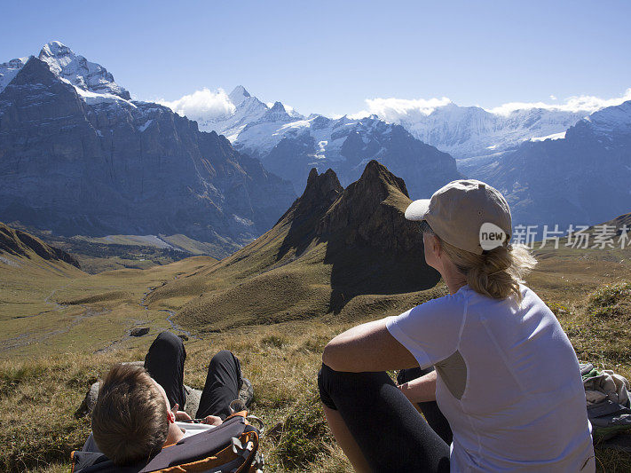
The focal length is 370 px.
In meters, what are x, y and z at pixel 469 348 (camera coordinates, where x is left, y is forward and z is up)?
(-0.96, 2.29, -0.69)

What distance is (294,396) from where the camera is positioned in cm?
665

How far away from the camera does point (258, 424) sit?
6.02 meters

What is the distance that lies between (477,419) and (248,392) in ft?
17.0

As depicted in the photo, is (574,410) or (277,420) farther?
(277,420)

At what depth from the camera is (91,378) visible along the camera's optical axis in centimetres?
859

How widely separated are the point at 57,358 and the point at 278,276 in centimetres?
6628

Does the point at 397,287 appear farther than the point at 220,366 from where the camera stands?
Yes

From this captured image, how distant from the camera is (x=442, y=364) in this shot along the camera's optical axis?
2484mm

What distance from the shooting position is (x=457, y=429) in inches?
105

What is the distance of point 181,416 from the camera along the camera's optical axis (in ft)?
14.4

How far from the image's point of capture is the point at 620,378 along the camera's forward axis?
12.7ft

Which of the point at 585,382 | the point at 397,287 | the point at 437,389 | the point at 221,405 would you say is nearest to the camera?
the point at 437,389

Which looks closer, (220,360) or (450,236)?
(450,236)

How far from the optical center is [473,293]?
237 centimetres

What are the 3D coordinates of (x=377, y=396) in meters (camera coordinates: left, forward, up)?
(-0.51, 3.05, -1.31)

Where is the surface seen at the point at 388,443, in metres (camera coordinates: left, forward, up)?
(-0.58, 2.96, -1.65)

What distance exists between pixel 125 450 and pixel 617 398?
4.67 metres

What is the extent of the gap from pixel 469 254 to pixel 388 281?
63.1m

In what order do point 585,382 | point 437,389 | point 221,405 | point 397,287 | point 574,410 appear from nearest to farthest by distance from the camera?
1. point 574,410
2. point 437,389
3. point 585,382
4. point 221,405
5. point 397,287

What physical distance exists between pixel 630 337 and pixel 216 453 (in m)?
7.15

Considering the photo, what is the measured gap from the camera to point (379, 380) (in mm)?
3104

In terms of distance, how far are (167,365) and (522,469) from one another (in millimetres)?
4875
